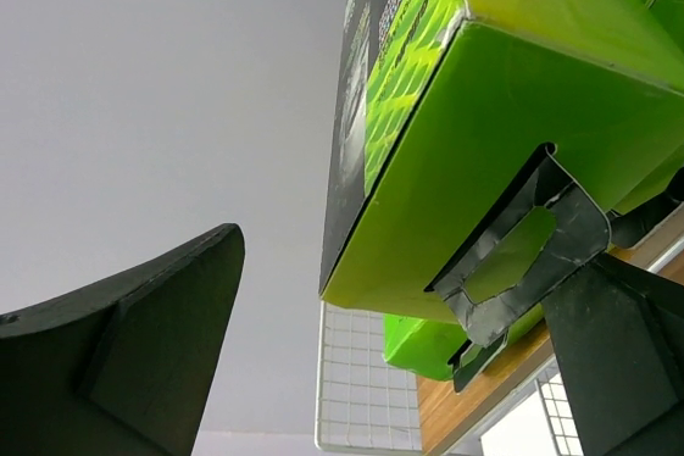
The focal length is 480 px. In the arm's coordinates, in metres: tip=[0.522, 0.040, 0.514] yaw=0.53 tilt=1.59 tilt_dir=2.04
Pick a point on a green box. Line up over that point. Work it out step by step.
Green box: at (494, 40)
Spot straight below the gripper: (378, 227)
Gap right in the image ≈ 0.079 m
Gap up in the image ≈ -0.017 m (as if seen from straight overhead; perspective puts the point's pixel above the landing spot)
Image right, in the arm's axes = (cos(yaw), sin(yaw)) = (cos(0.53), sin(0.53)) = (0.863, 0.506)
Image up, in the arm's axes = (-sin(yaw), cos(yaw)) = (-0.506, 0.863)
Move = gap right · image right + gap up · image up = 0.079 · (0.863, 0.506) + (-0.017) · (-0.506, 0.863) = (0.077, 0.025) m
New position = tip + move = (0.522, 0.040) + (0.077, 0.025) = (0.599, 0.065) m
Length of the move = √(0.077² + 0.025²) = 0.081 m
Lined up before moving (within 0.02 m)? 0.081 ≥ 0.02, so no
